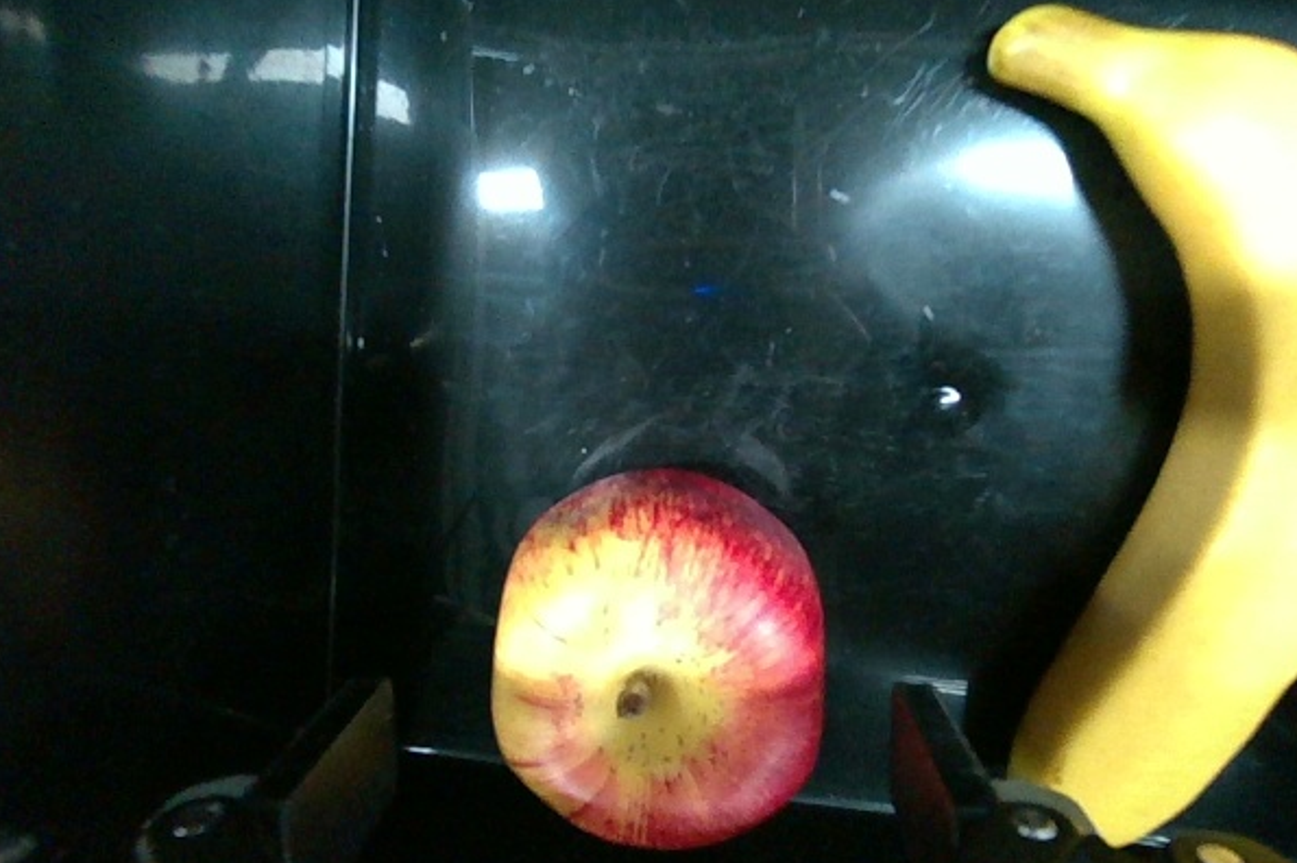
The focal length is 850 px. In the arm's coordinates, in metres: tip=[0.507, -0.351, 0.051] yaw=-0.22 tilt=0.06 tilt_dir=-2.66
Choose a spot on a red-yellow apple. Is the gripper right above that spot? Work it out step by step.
Red-yellow apple: at (657, 654)
Spot straight below the gripper: (642, 729)
Offset right in the image ≈ 0.005 m
Offset up in the image ≈ 0.021 m
Image right, in the arm's axes = (cos(yaw), sin(yaw)) = (cos(-0.22), sin(-0.22)) = (0.976, -0.218)
Image up, in the arm's axes = (-sin(yaw), cos(yaw)) = (0.218, 0.976)
Move = offset right * image right + offset up * image up = 0.005 * (0.976, -0.218) + 0.021 * (0.218, 0.976) = (0.009, 0.019) m
Goal = tip + move = (0.507, -0.351) + (0.009, 0.019) = (0.516, -0.332) m
Distance to move = sqrt(0.009^2 + 0.019^2) = 0.021 m
Lined up (within 0.02 m)? 0.021 >= 0.02, so no
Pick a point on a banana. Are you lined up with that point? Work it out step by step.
Banana: at (1234, 445)
Spot straight below the gripper: (642, 729)
Offset right in the image ≈ 0.121 m
Offset up in the image ≈ 0.052 m
Image right, in the arm's axes = (cos(yaw), sin(yaw)) = (cos(-0.22), sin(-0.22)) = (0.976, -0.218)
Image up, in the arm's axes = (-sin(yaw), cos(yaw)) = (0.218, 0.976)
Move = offset right * image right + offset up * image up = 0.121 * (0.976, -0.218) + 0.052 * (0.218, 0.976) = (0.129, 0.024) m
Goal = tip + move = (0.507, -0.351) + (0.129, 0.024) = (0.636, -0.327) m
Distance to move = sqrt(0.129^2 + 0.024^2) = 0.131 m
Lined up (within 0.02 m)? 0.131 >= 0.02, so no
